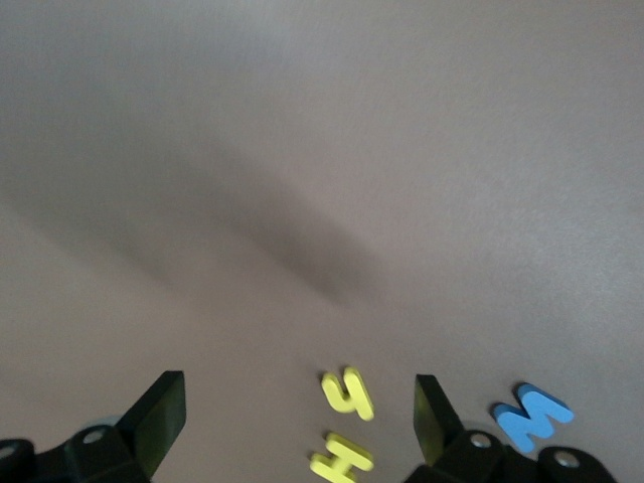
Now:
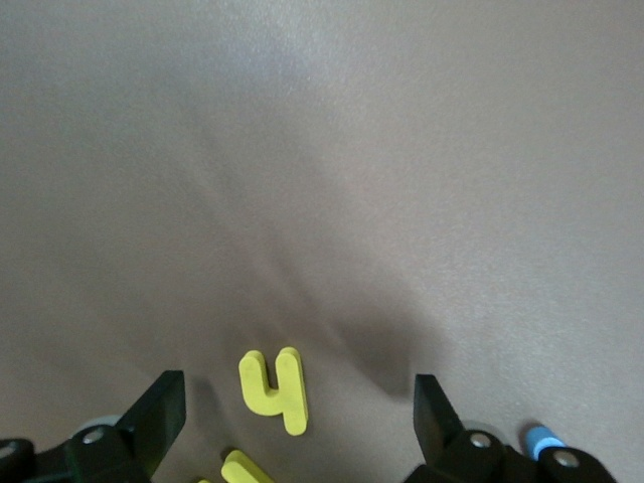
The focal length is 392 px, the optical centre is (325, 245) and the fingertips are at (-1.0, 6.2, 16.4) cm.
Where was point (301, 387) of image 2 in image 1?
[364, 391]
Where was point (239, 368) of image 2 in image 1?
[323, 388]
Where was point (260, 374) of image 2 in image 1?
[337, 389]
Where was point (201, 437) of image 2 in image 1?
[300, 425]
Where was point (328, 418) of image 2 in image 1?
[388, 405]
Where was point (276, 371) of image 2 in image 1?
[346, 385]
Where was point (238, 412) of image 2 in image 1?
[327, 409]
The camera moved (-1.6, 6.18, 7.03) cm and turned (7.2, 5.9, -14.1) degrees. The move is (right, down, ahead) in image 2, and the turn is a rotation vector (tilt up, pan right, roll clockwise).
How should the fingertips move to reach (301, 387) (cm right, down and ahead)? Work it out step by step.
In image 1: (364, 391)
Lens distortion: small
Corrected for the turn = (364, 391) rotated by (-7.2, -5.9, 14.1) degrees = (280, 450)
Disparity in y = 450 - 387 = 63 px
Pixels from centre = 450 - 245 = 205 px
Depth = (focal length · move down - pixels from centre · move ahead) / disparity = (392 · 6.18 - 205 · 7.03) / 63 = (2422.56 - 1441.15) / 63 = 981.41 / 63 = 15.6 cm
Right of the camera = (x - centre x) · depth / focal length = (301 - 325) · 15.6 / 392 = -1.0 cm
Down from the camera = (y - centre y) · depth / focal length = (387 - 245) · 15.6 / 392 = 5.7 cm
Offset = (right, down, depth) - fingertips = (-1.0, 5.7, 15.6) - (-1.0, 6.2, 16.4) = (0.0, -0.5, -0.8) cm
Is that point where the fingertips would close? yes
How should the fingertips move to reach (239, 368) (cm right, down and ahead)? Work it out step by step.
In image 1: (323, 388)
Lens distortion: small
Corrected for the turn = (323, 388) rotated by (-7.2, -5.9, 14.1) degrees = (238, 438)
Disparity in y = 438 - 368 = 70 px
Pixels from centre = 438 - 245 = 193 px
Depth = (focal length · move down - pixels from centre · move ahead) / disparity = (392 · 6.18 - 193 · 7.03) / 70 = (2422.56 - 1356.79) / 70 = 1065.77 / 70 = 15.2 cm
Right of the camera = (x - centre x) · depth / focal length = (239 - 325) · 15.2 / 392 = -3.3 cm
Down from the camera = (y - centre y) · depth / focal length = (368 - 245) · 15.2 / 392 = 4.8 cm
Offset = (right, down, depth) - fingertips = (-3.3, 4.8, 15.2) - (-1.0, 6.2, 16.4) = (-2.3, -1.4, -1.2) cm
Is that point where the fingertips would close? maybe
